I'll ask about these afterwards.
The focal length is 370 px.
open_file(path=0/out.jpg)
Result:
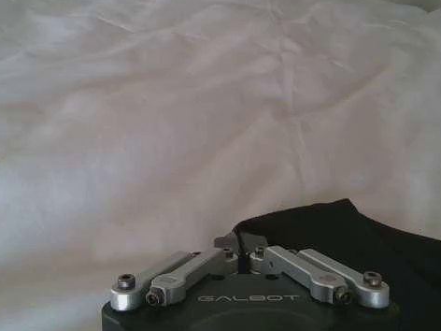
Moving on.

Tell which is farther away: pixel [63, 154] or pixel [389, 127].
Pixel [389, 127].
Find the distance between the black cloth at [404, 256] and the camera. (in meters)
0.241 m.
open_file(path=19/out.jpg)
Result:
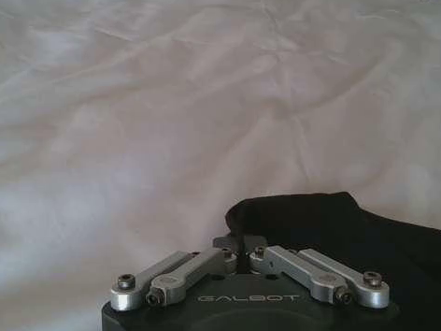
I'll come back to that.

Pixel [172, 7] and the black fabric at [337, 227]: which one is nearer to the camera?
The black fabric at [337, 227].
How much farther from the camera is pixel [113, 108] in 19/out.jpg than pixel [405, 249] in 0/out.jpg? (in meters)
0.096 m.
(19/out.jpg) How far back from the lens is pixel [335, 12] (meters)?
0.755 m.
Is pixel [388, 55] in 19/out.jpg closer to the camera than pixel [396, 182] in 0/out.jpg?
Nope.
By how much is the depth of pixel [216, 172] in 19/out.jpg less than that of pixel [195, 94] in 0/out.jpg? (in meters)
0.072 m.
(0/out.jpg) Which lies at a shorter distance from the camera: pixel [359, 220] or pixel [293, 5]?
Pixel [359, 220].
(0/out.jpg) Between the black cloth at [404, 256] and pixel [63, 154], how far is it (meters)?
0.240 m.
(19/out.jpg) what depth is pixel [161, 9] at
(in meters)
0.613 m.
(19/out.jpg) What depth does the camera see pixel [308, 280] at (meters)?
0.145 m.
